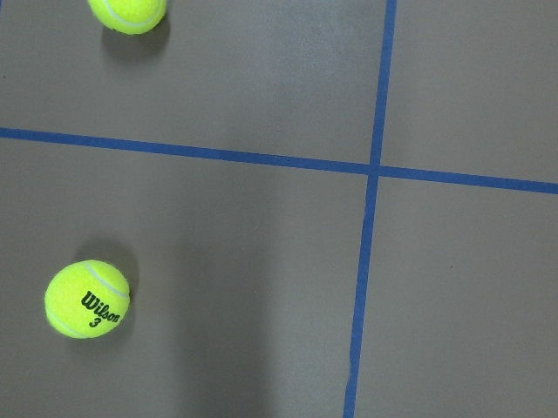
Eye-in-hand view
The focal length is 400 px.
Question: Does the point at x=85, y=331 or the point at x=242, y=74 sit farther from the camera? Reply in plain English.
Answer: The point at x=242, y=74 is further away.

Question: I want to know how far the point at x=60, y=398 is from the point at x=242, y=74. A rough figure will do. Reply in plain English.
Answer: Roughly 14 inches.

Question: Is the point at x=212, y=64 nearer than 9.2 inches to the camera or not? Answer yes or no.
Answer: No

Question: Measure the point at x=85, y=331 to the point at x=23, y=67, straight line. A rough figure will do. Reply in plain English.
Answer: Around 11 inches, point to point.

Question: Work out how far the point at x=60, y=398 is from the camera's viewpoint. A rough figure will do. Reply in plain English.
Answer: It's roughly 15 inches from the lens.

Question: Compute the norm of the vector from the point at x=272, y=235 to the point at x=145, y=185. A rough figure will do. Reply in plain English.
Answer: roughly 5 inches

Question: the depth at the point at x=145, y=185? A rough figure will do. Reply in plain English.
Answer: Maybe 16 inches.

